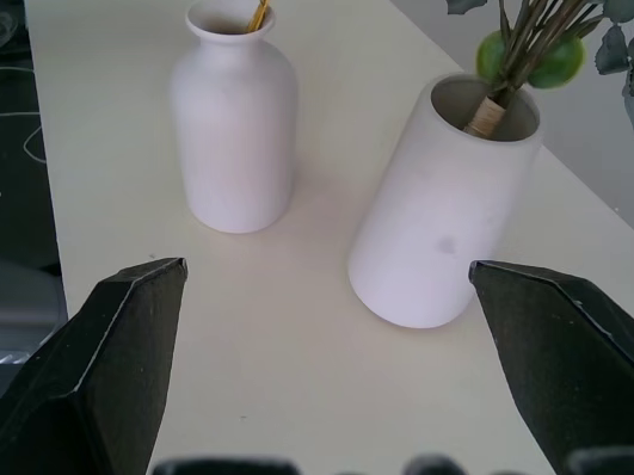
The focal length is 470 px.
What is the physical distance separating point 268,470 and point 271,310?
0.798 feet

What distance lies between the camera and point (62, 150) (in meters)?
0.352

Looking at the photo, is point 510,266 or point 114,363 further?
point 510,266

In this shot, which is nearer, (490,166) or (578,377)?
(578,377)

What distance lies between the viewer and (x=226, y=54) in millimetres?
235

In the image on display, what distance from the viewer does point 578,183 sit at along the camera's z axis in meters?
0.395

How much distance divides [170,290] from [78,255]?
0.239 metres

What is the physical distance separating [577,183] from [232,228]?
28.3 cm

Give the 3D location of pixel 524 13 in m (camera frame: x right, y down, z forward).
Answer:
(0.088, -0.095, 0.201)

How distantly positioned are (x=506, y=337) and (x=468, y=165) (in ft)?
0.416

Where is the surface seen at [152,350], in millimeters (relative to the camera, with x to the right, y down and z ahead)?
(-28, 19, 80)

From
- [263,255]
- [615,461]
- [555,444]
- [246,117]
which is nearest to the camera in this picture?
[615,461]

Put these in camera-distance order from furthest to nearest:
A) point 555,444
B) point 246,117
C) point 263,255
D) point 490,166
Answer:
1. point 263,255
2. point 246,117
3. point 490,166
4. point 555,444

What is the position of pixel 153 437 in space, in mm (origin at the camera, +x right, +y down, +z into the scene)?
(-28, 34, 79)

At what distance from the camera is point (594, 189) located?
15.51 inches

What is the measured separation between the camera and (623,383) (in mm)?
65

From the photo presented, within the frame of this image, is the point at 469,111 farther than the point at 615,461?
Yes

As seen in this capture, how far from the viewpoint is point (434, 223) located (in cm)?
23.4

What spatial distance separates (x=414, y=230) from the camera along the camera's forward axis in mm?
244

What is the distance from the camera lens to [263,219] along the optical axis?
12.72 inches

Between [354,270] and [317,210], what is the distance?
6.5 cm

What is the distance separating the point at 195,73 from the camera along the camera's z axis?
0.245m

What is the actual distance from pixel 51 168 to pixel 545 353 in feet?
1.170
